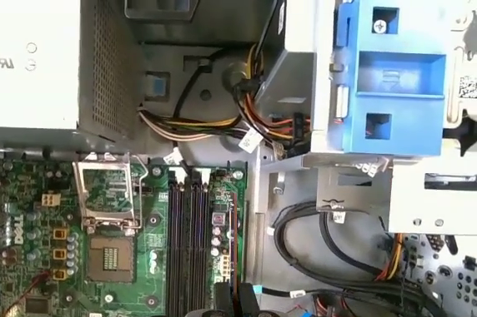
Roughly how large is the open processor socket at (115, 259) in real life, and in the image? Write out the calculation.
Physical size ≈ 4.2 cm
Opposite edges: (88, 258), (135, 260)
Size in pixels = √((135 - 88)² + (260 - 258)²) = 47 px
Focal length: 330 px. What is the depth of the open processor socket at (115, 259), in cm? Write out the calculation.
Depth = focal length × physical size / size in pixels = 330 × 4.2 / 47 = 29.5 cm
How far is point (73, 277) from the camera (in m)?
0.29
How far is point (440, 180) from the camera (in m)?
0.15
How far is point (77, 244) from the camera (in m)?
0.29
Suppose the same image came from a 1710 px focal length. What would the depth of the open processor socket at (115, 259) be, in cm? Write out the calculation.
Depth = focal length × physical size / size in pixels = 1710 × 4.2 / 47 = 152.8 cm
